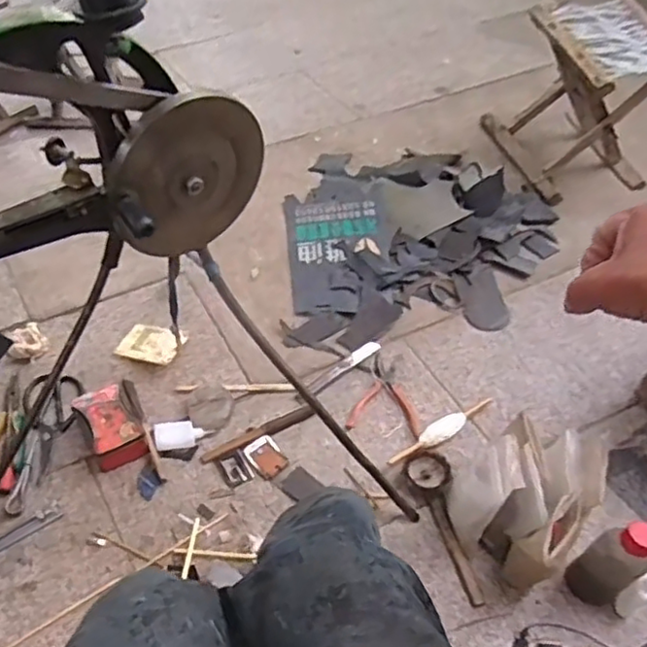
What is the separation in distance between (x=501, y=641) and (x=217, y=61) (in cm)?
148.4

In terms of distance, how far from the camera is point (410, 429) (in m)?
1.057

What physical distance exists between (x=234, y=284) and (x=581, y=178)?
75.7 cm

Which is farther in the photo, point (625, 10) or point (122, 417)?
point (625, 10)

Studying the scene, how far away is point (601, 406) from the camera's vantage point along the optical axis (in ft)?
3.694

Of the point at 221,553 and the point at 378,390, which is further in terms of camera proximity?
the point at 378,390

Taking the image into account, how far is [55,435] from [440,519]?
0.607 metres

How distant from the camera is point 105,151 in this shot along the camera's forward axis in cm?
61.1

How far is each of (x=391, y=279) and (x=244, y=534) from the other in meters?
0.552

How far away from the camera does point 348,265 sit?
1.243 metres

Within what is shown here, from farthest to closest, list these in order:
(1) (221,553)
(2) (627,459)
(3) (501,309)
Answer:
(3) (501,309), (2) (627,459), (1) (221,553)

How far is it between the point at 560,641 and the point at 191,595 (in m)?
0.595

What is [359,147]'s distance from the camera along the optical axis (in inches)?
60.81

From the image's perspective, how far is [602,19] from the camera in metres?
1.413

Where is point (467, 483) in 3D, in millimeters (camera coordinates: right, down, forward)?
(188, 223, 889)

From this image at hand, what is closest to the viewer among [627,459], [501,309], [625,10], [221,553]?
[221,553]

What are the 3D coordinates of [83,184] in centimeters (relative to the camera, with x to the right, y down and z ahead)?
(-23.7, -13.2, 62.1)

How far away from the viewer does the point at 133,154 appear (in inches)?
23.70

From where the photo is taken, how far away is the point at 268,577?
462 millimetres

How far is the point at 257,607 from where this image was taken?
0.464m

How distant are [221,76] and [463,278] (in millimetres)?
849

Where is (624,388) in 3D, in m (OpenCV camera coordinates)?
(0.480, 0.119, 1.140)
